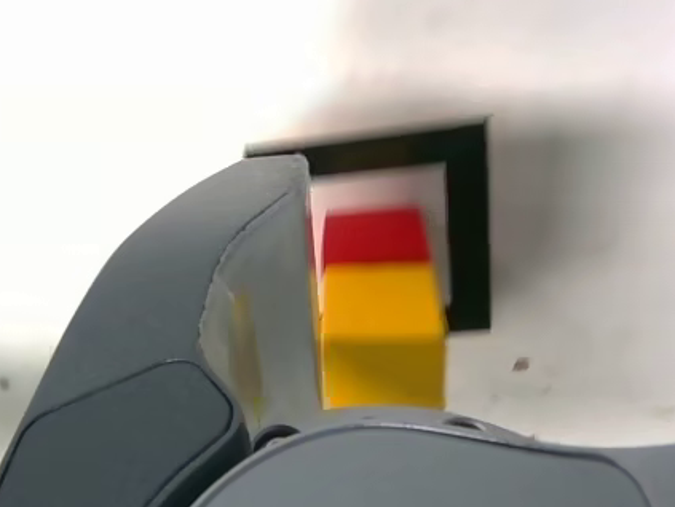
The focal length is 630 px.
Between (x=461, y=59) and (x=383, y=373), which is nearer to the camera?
(x=383, y=373)

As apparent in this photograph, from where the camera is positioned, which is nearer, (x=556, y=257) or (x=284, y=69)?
(x=284, y=69)

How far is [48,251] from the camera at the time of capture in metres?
0.277

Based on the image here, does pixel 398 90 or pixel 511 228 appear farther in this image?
pixel 511 228

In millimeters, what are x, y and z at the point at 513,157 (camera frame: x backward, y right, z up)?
(-250, 69, 39)

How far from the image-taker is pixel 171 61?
22.9cm

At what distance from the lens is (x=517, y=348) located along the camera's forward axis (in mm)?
303

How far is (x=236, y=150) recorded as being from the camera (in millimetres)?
249

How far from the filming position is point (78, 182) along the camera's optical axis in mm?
258

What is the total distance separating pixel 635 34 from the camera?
22.4cm

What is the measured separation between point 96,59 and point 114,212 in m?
0.067

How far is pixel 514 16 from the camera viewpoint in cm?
22.0

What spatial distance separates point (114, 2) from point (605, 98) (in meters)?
0.186

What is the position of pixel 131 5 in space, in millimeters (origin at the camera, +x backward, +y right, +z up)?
(-218, -75, 91)

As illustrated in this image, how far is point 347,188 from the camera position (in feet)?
0.846

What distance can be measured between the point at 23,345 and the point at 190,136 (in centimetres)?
15.0

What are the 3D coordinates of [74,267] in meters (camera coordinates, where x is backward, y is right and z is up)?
(-0.281, -0.122, -0.006)

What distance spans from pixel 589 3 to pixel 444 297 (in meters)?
0.134

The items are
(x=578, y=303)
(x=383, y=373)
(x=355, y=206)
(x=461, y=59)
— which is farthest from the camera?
(x=578, y=303)

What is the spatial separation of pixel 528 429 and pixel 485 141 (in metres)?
0.165

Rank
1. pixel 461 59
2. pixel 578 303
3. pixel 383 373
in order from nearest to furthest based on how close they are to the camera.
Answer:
pixel 383 373, pixel 461 59, pixel 578 303

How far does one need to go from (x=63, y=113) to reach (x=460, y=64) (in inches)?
6.17

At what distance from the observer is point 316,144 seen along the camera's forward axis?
9.74 inches
